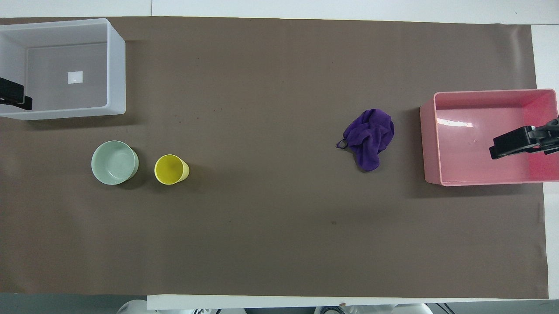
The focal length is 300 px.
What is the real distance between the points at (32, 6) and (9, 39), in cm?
13.5
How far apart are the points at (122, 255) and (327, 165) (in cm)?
61.9
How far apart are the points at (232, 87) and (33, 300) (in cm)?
166.0
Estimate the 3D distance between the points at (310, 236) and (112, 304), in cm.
133.3
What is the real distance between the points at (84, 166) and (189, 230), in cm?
35.1
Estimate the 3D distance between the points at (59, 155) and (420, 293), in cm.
108.5
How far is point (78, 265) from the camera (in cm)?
81.1
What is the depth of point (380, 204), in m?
0.84
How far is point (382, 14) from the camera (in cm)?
89.0
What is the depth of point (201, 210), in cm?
84.2
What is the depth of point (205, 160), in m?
0.85
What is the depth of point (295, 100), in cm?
86.9
